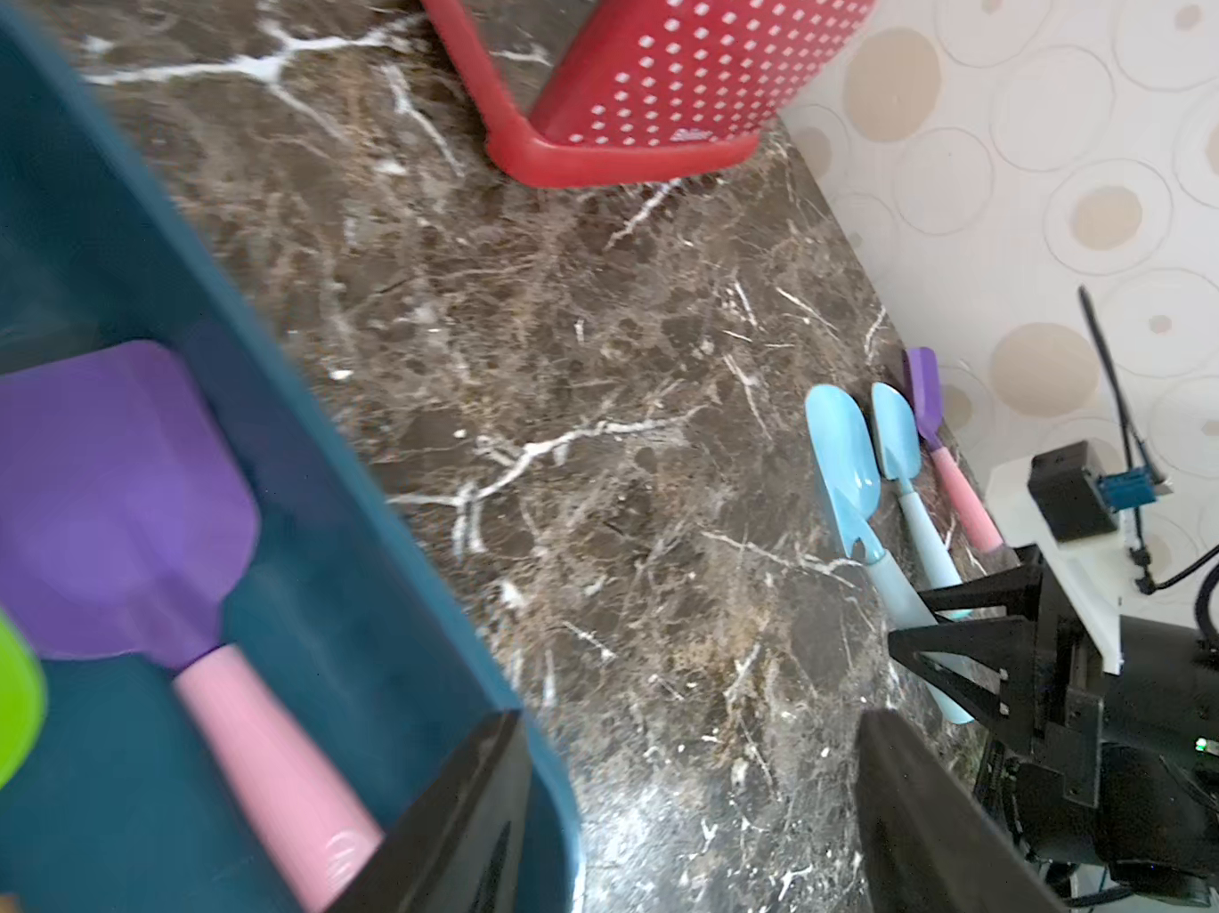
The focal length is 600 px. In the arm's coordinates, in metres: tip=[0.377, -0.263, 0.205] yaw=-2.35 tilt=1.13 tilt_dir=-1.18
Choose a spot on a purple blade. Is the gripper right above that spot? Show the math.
Purple blade: at (64, 469)
Going straight down, the gripper lands at: (367, 753)
Offset right in the image: about -0.110 m
Offset up in the image: about 0.071 m
Image right, in the arm's axes = (cos(yaw), sin(yaw)) = (cos(-2.35), sin(-2.35)) = (-0.703, -0.711)
Image up, in the arm's axes = (-sin(yaw), cos(yaw)) = (0.711, -0.703)
Move = offset right * image right + offset up * image up = -0.110 * (-0.703, -0.711) + 0.071 * (0.711, -0.703) = (0.128, 0.028) m
Goal = tip + move = (0.377, -0.263) + (0.128, 0.028) = (0.505, -0.235) m
Length of the move = sqrt(0.128^2 + 0.028^2) = 0.131 m
Lined up (within 0.02 m)? 0.131 >= 0.02, so no
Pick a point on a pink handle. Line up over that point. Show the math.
Pink handle: at (319, 836)
Going straight down, the gripper lands at: (367, 753)
Offset right in the image: about -0.015 m
Offset up in the image: about -0.022 m
Image right, in the arm's axes = (cos(yaw), sin(yaw)) = (cos(-2.35), sin(-2.35)) = (-0.703, -0.711)
Image up, in the arm's axes = (-sin(yaw), cos(yaw)) = (0.711, -0.703)
Move = offset right * image right + offset up * image up = -0.015 * (-0.703, -0.711) + (-0.022) * (0.711, -0.703) = (-0.005, 0.026) m
Goal = tip + move = (0.377, -0.263) + (-0.005, 0.026) = (0.372, -0.237) m
Length of the move = sqrt((-0.005)^2 + 0.026^2) = 0.026 m
Lined up before moving (within 0.02 m)? 0.026 >= 0.02, so no
